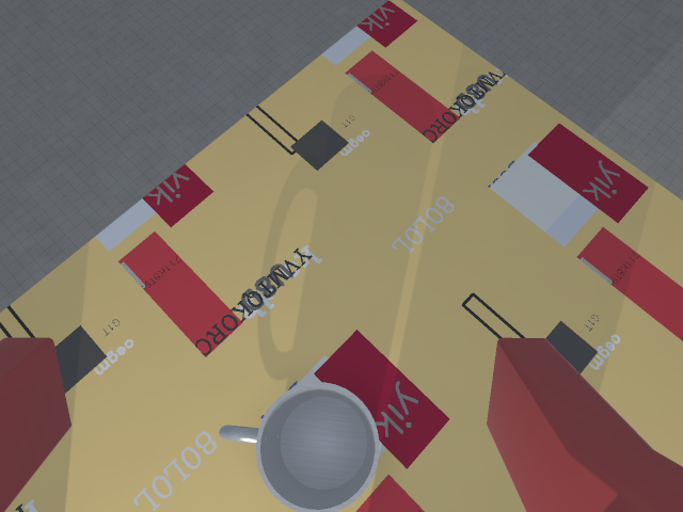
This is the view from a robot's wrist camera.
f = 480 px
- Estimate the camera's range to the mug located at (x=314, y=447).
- 42.3 centimetres
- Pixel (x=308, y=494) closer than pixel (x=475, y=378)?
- yes
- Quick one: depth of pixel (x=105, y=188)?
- 126.0 centimetres
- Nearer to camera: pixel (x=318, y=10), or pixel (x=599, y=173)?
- pixel (x=599, y=173)
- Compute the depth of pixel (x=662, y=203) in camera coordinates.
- 50.7 centimetres
